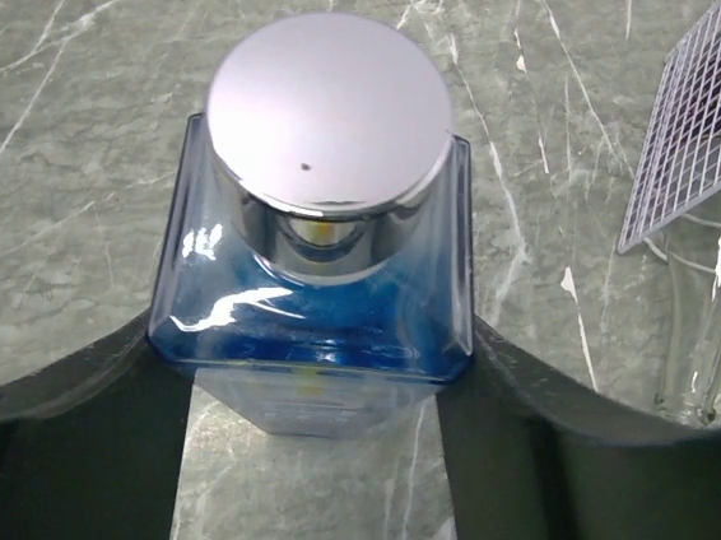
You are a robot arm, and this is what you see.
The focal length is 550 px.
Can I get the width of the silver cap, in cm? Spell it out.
Four centimetres

